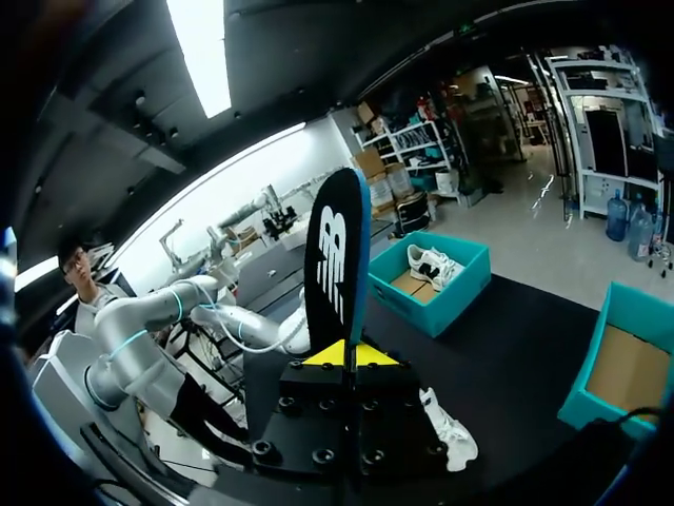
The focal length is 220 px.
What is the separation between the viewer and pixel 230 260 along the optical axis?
3824mm

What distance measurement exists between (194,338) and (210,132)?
13.527ft

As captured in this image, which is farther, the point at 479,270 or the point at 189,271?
the point at 189,271

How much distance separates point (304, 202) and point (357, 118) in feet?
8.508

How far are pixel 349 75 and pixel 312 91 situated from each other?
1099 millimetres

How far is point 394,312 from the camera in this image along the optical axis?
75.6 cm

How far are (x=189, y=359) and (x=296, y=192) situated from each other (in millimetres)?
3577

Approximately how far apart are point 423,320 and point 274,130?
190.67 inches

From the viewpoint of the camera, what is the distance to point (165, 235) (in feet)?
5.027

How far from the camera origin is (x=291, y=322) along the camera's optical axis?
0.542 meters

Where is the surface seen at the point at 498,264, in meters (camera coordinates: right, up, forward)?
(1.366, -0.041, 1.735)

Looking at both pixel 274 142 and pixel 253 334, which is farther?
pixel 274 142

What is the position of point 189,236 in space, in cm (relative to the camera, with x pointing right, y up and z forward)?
(-342.3, 48.2, 372.4)

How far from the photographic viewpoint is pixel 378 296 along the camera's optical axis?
827 millimetres

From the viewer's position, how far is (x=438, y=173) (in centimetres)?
318.1

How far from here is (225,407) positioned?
1581 mm

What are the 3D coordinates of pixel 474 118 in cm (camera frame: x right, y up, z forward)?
(285.6, 328.3, 379.7)

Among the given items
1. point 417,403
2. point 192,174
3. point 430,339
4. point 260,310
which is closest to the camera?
point 417,403

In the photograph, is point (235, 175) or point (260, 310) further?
point (235, 175)

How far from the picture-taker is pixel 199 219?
3768 millimetres

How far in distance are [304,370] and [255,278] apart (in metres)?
1.974

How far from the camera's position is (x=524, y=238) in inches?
70.09

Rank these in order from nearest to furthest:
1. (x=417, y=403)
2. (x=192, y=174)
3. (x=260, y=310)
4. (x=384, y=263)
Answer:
(x=417, y=403)
(x=384, y=263)
(x=260, y=310)
(x=192, y=174)
